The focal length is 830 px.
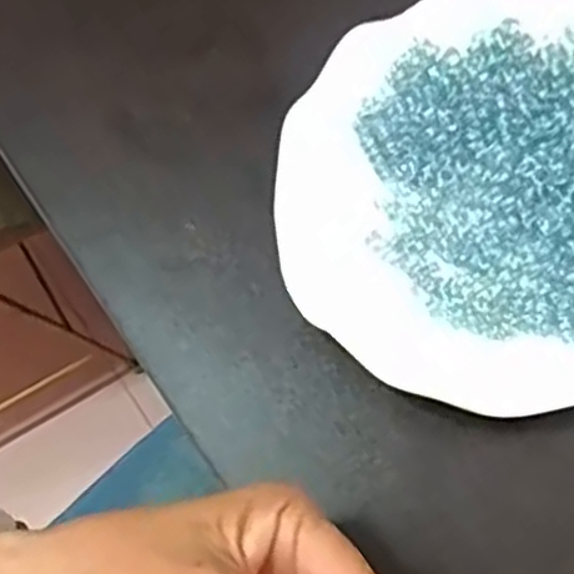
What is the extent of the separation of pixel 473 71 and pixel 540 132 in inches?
1.53

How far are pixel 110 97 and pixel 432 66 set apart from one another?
14.5 cm

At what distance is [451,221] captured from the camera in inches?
14.07

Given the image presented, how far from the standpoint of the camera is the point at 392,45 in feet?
1.234

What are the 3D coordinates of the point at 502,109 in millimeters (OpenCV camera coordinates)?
(92, -74, 360)

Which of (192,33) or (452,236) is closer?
(452,236)

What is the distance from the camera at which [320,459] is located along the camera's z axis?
336mm

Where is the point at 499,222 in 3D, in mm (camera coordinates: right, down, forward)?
(90, -26, 352)

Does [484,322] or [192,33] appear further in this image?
[192,33]

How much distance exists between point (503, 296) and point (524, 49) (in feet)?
0.353

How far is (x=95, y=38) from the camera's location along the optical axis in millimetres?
409

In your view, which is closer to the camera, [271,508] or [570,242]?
[271,508]

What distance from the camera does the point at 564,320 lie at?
33.2 cm

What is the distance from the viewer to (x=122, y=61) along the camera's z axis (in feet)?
1.325

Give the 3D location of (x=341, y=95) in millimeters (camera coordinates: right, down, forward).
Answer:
(24, -80, 372)

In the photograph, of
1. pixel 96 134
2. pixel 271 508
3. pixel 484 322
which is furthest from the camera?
pixel 96 134

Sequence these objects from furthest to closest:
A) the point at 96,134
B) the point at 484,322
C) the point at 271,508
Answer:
1. the point at 96,134
2. the point at 484,322
3. the point at 271,508

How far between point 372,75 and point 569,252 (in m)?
0.114

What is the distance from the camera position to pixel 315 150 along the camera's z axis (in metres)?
0.365

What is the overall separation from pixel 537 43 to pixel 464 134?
5.1 centimetres

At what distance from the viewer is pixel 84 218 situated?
38.3cm

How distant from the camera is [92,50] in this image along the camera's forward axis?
408 mm

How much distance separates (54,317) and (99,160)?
1.933 ft
